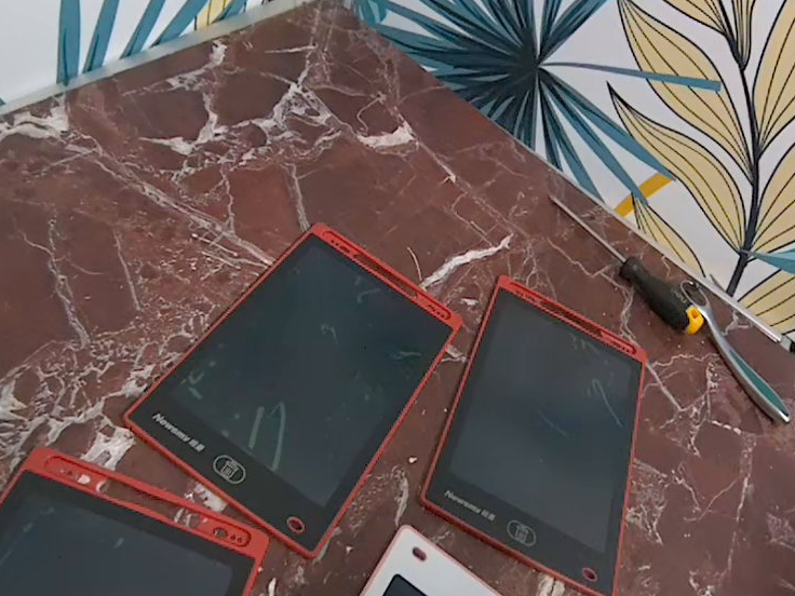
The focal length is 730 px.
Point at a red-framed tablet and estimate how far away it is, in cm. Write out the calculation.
Position in the image: (281, 403)
Endpoints: (218, 318), (387, 441)
Span in pixels = sqrt((387 - 218)**2 + (441 - 318)**2) = 209 px
Physical span ~ 14.4 cm
Distance = focal length * physical span / span in pixels = 730 * 14.4 / 209 = 50.3 cm
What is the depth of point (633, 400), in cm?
59.9
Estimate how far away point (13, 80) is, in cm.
59.5
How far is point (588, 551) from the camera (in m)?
0.495
